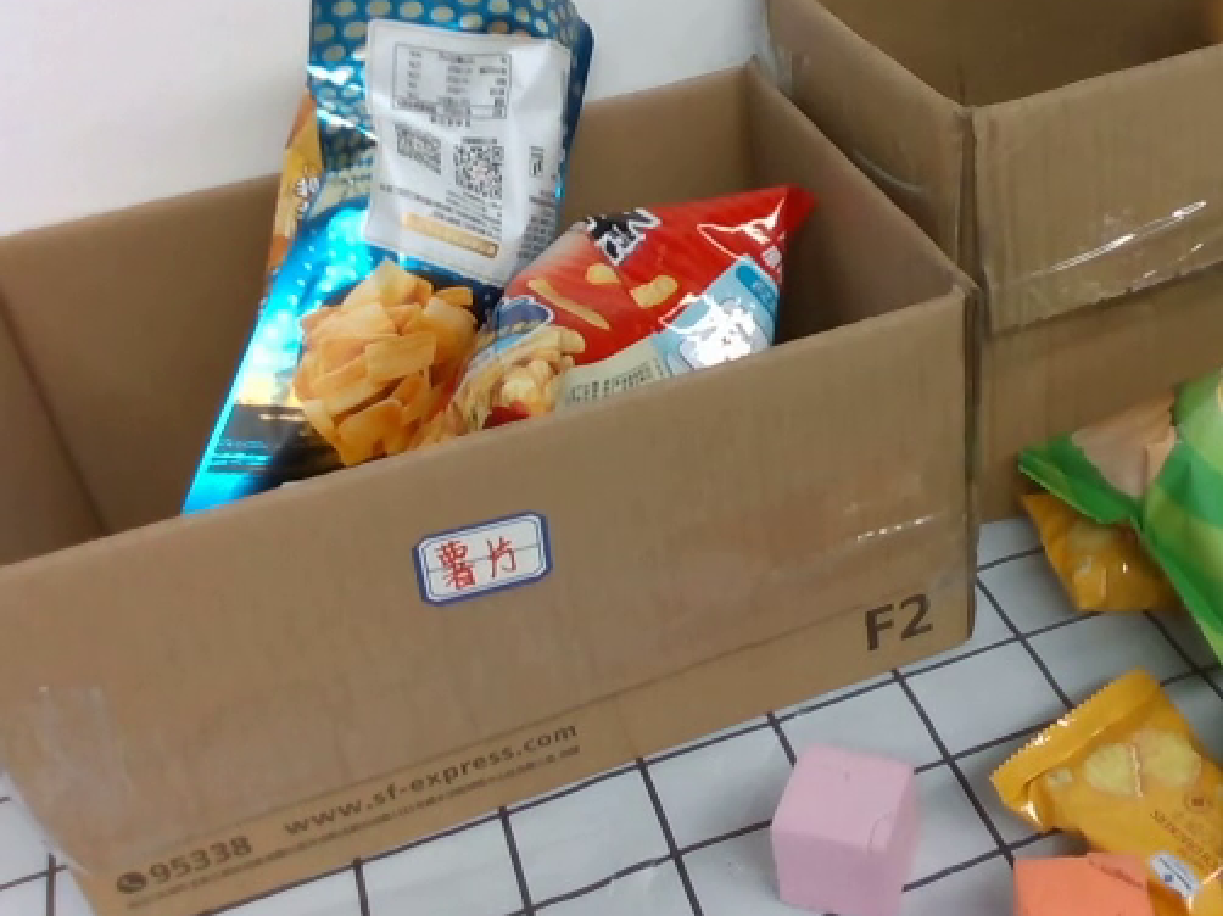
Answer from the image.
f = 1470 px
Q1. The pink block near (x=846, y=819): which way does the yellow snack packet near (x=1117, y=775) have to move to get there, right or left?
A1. Left

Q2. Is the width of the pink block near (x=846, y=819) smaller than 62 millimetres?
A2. Yes

